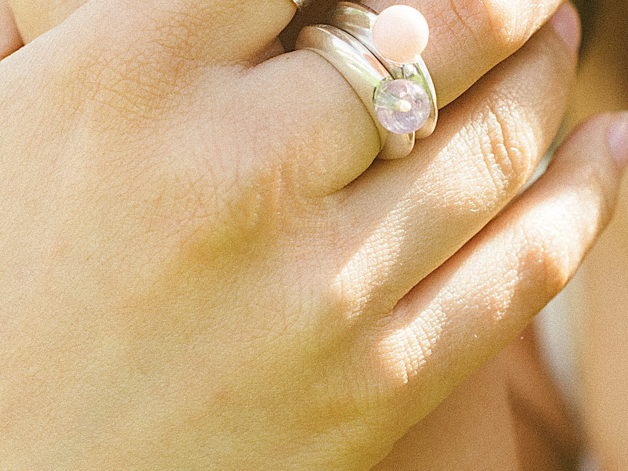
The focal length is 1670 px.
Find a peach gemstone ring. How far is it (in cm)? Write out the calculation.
Pixel: (381, 69)
Opposite edges: (341, 2), (421, 136)
Apparent size = √((421 - 341)² + (136 - 2)²) = 156 px
Physical size ≈ 2.0 cm
Distance = focal length × physical size / apparent size = 1670 × 2.0 / 156 = 21.4 cm
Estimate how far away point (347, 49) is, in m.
0.217
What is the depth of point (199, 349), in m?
0.216
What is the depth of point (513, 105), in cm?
23.3
